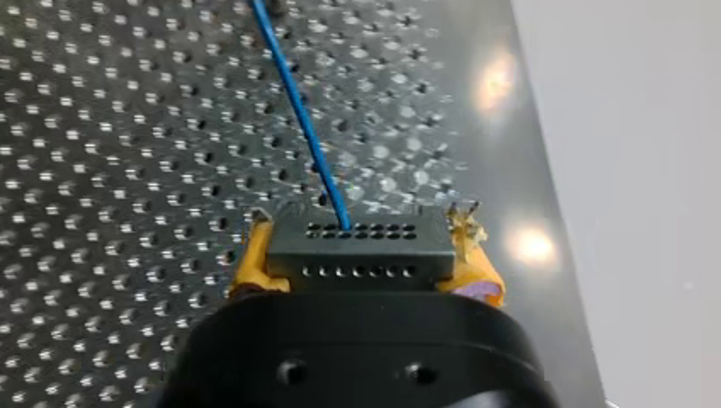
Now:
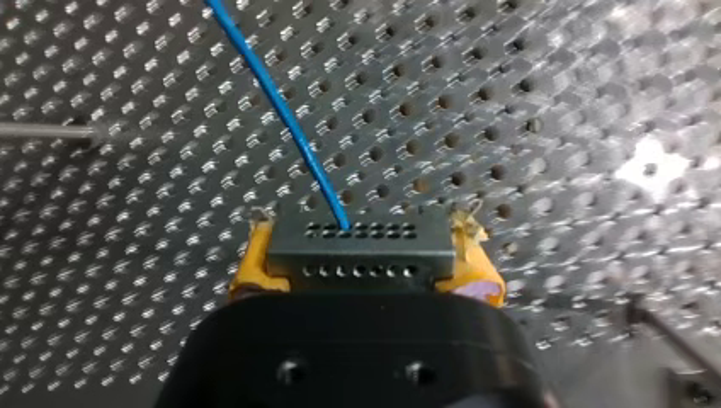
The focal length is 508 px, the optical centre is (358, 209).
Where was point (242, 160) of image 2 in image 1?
[15, 362]
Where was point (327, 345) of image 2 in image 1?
on the gripper
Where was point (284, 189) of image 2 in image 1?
[58, 388]
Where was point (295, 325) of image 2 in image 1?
on the gripper
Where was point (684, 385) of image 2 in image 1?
out of view
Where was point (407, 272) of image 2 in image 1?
moved
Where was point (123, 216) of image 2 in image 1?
out of view
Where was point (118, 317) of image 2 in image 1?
out of view
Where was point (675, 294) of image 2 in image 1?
out of view
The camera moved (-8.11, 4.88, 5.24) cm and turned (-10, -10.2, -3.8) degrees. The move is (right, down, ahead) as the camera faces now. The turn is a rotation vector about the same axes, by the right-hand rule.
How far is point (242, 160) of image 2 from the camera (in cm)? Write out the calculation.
Match in image 1: (15, 362)
Lens distortion: small
Without the rotation = (15, 362) rotated by (10, 10.2, 3.8) degrees = (136, 242)
Parallax in x = 136 - 242 = -106 px
Pixels from centre = 136 - 358 = -222 px
Depth = (focal length × move right - pixels from centre × move ahead) / parallax = (508 × (-8.11) - (-222) × 5.24) / (-106) = (-4119.88 - (-1163.28)) / (-106) = -2956.6 / (-106) = 27.9 cm
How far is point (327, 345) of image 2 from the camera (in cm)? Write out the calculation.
Match in image 1: it moves with the camera, so can't triangulate
Depth by eye ≈ 7.7 cm
